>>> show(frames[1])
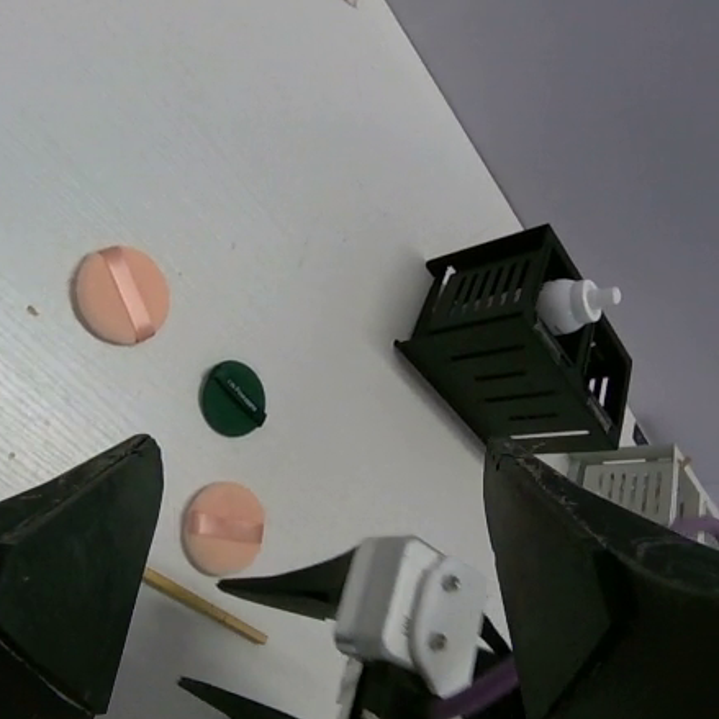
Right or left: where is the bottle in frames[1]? right
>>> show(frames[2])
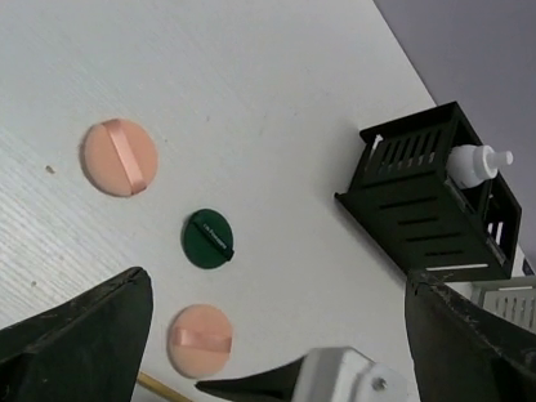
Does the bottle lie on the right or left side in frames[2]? right
